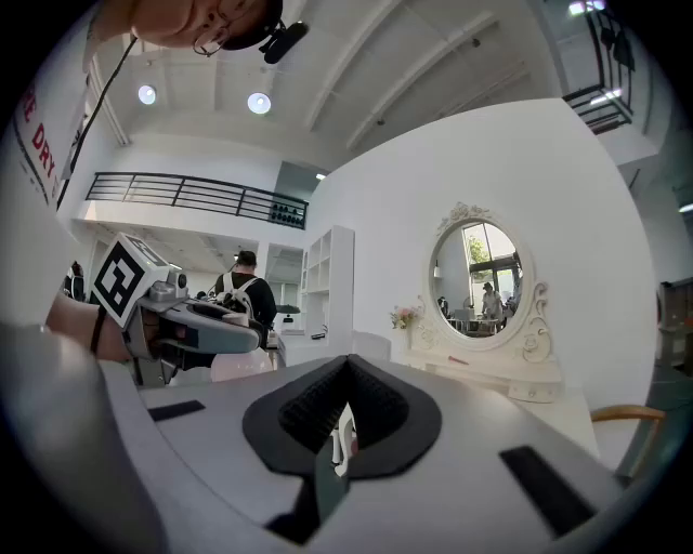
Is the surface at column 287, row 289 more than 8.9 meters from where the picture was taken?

no

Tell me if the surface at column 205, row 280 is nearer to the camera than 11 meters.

yes

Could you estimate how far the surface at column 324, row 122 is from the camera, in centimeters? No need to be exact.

roughly 390 centimeters

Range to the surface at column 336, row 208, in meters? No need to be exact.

roughly 2.28 meters

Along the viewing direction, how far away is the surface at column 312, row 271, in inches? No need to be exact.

roughly 79 inches

